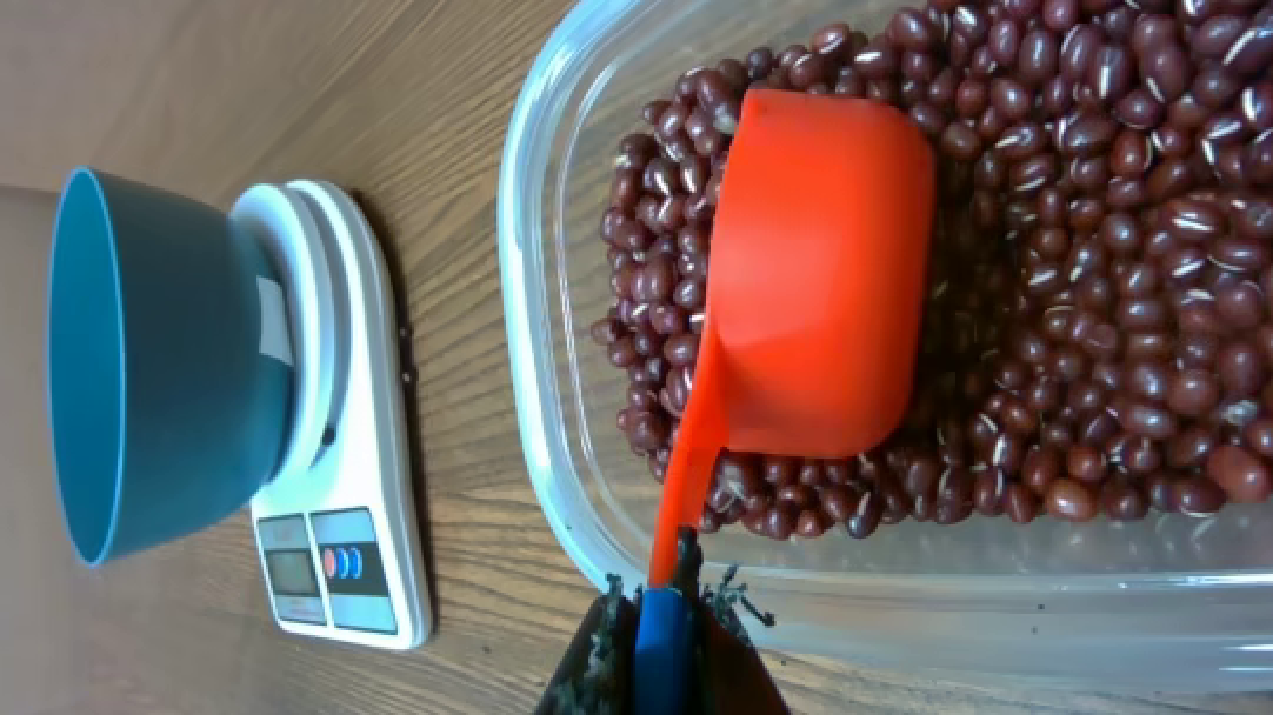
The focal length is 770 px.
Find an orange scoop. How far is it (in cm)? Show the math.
Position in the image: (824, 198)
Endpoints: (702, 332), (910, 372)
Size in pixels = √((910 − 702)² + (372 − 332)²) = 212 px
Physical size ≈ 3.2 cm
Distance = focal length × physical size / size in pixels = 770 × 3.2 / 212 = 11.6 cm
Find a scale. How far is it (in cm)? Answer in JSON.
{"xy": [332, 506], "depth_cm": 34.2}
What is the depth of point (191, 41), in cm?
56.7
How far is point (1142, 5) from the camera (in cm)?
11.0
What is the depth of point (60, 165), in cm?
82.8
